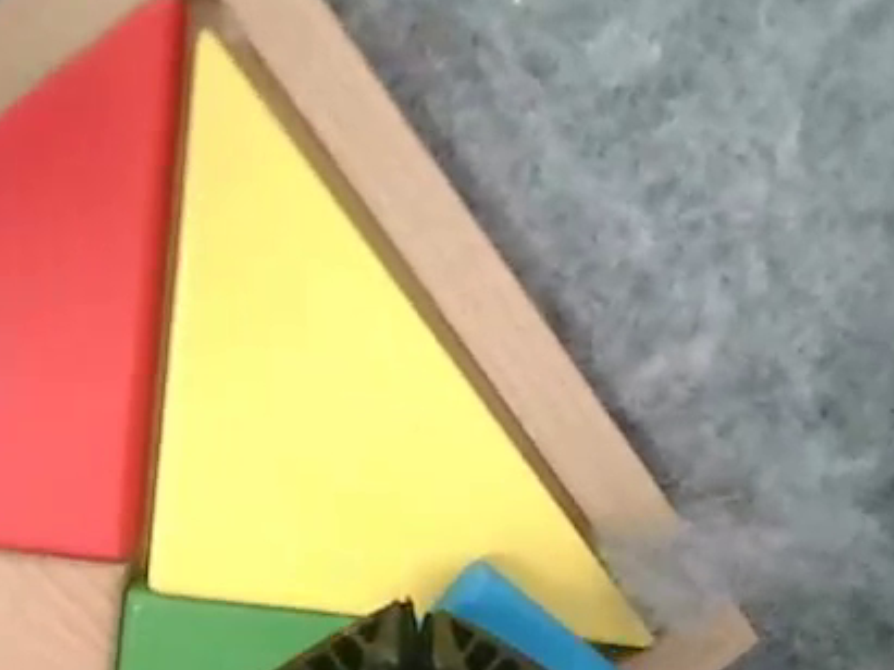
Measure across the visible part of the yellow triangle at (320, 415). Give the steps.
Real span: about 4.5 cm
Opposite edges: (151, 540), (433, 333)
Span in pixels = sqrt((433 - 151)^2 + (540 - 333)^2) = 350 px
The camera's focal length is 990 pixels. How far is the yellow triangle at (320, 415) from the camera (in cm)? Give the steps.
Distance = focal length * real span / span in pixels = 990 * 4.5 / 350 = 12.7 cm
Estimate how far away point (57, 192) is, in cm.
11.7
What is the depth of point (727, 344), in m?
0.137
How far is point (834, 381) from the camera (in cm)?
14.0
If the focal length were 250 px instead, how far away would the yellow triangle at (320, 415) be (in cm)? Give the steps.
Distance = focal length * real span / span in pixels = 250 * 4.5 / 350 = 3.2 cm
